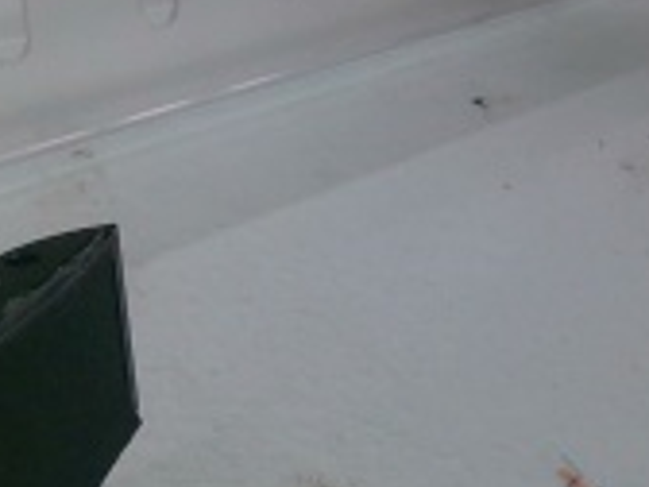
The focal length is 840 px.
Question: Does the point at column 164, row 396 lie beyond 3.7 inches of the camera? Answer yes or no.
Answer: Yes.

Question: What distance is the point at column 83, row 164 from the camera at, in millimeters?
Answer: 221

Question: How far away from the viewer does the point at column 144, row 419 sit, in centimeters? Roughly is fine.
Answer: 16

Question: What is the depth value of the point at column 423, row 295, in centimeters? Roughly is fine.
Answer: 18

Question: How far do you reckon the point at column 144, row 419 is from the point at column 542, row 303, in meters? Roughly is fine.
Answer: 0.09

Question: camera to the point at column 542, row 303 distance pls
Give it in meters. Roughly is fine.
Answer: 0.18

